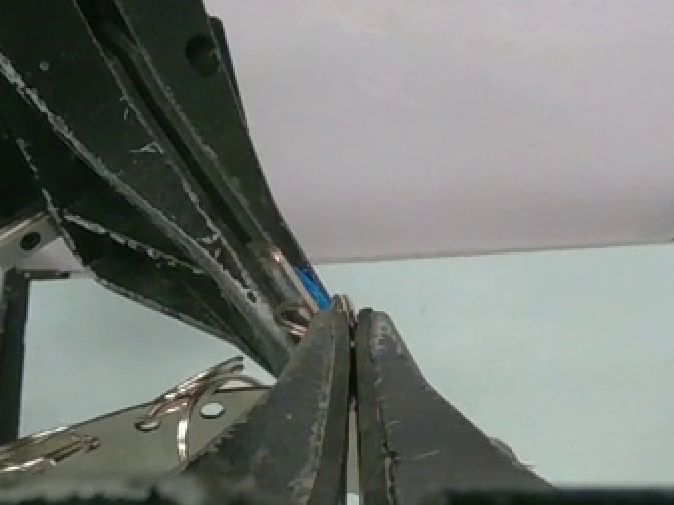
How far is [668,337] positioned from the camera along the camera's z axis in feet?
2.479

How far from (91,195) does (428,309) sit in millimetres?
559

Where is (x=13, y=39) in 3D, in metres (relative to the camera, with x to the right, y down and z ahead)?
(-0.064, -0.043, 0.171)

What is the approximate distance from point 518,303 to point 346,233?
195mm

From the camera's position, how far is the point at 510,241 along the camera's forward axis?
3.041ft

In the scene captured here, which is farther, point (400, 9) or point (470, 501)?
point (400, 9)

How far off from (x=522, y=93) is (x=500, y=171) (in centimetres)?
8.8

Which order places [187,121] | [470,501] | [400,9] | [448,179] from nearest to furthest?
[470,501]
[187,121]
[400,9]
[448,179]

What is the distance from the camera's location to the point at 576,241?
0.947 metres

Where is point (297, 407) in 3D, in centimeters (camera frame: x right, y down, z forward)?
(-0.4, 1.8, 9.9)

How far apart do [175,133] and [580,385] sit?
570 millimetres

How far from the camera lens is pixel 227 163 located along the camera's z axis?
0.631ft

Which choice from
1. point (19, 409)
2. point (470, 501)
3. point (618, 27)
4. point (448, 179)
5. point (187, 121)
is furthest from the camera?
point (448, 179)

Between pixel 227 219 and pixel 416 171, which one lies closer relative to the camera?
pixel 227 219

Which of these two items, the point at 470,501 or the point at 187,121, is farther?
the point at 187,121

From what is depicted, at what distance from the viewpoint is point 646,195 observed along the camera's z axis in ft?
3.048

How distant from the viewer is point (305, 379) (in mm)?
108

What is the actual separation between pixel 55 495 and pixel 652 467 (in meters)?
0.667

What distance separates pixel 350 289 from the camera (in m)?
0.765

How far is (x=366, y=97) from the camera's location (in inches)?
31.02

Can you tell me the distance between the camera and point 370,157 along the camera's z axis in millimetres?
826

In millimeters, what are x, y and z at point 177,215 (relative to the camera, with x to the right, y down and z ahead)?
(-35, -8, 190)

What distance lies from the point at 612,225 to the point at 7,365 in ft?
2.082
